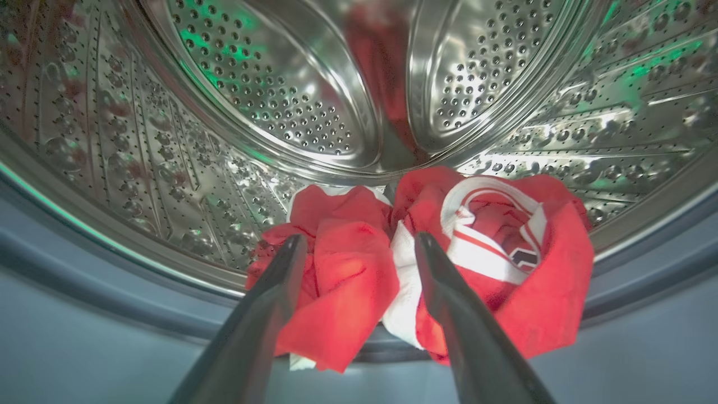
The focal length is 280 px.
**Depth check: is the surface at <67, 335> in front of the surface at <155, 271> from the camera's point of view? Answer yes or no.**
Yes

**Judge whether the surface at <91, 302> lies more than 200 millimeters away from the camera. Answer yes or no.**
No

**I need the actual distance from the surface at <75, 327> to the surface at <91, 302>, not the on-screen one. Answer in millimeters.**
About 14 millimeters.

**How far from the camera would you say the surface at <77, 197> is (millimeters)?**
I'd say 148 millimeters.

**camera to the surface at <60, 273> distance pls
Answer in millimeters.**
Around 123 millimeters.

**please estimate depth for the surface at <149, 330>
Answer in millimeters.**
I'd estimate 135 millimeters.

